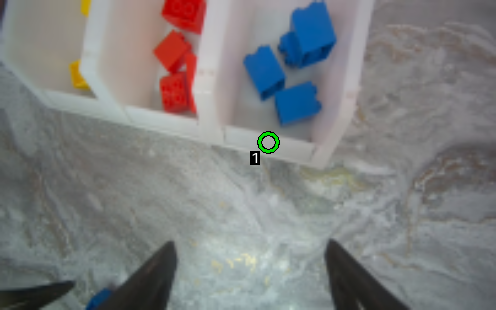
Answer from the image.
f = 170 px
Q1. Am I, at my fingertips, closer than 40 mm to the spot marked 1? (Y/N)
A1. N

